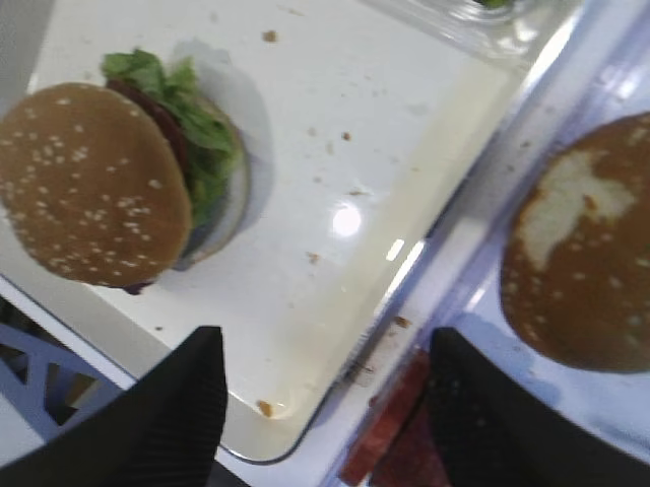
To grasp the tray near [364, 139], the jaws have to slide right.
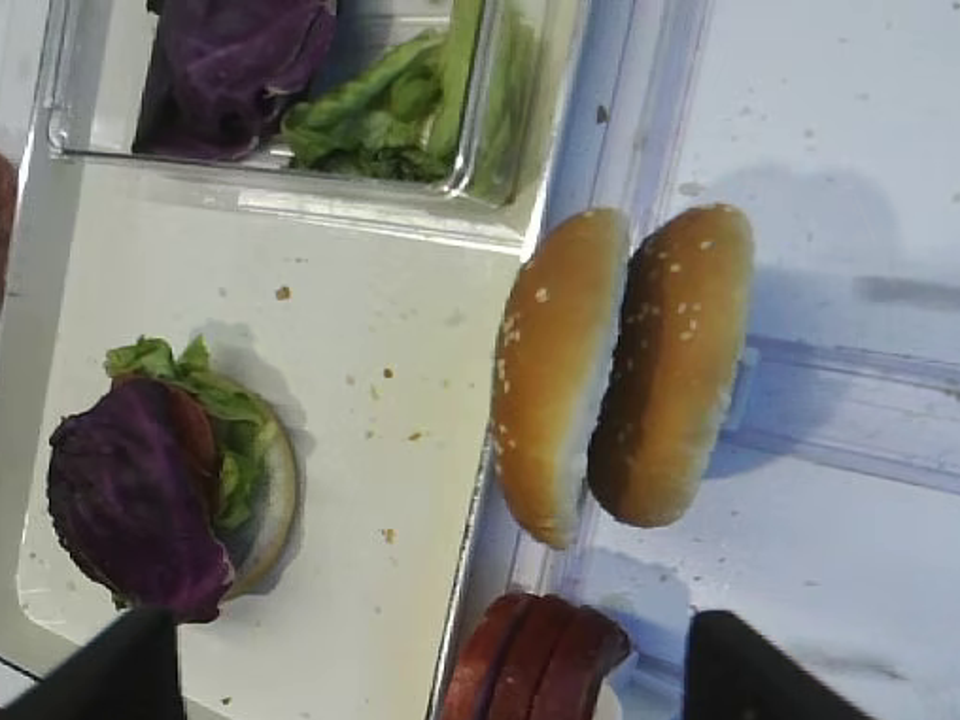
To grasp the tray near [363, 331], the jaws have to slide left.
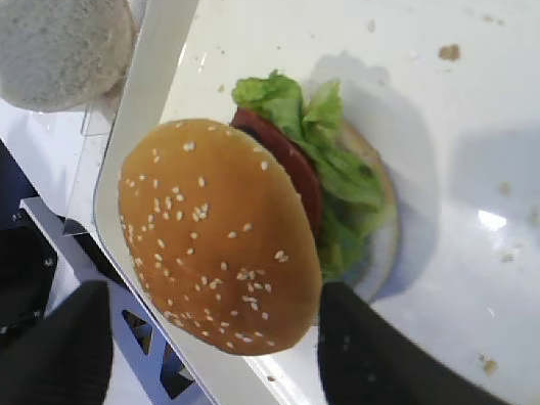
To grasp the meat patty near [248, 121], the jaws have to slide right.
